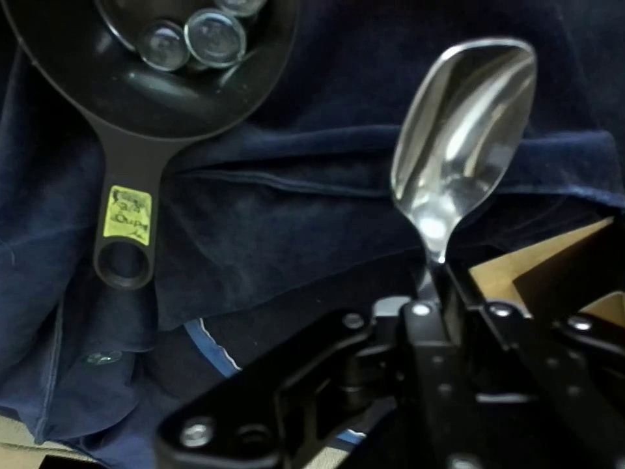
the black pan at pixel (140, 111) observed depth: 16.4 cm.
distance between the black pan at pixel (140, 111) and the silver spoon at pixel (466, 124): 10.7 cm.
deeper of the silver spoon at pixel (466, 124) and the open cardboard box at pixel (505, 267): The open cardboard box.
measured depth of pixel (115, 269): 20.6 cm.
